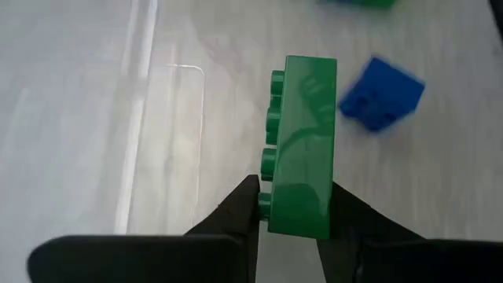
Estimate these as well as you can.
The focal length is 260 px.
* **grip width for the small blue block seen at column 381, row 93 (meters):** 0.030
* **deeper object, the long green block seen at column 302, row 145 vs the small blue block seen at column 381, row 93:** small blue block
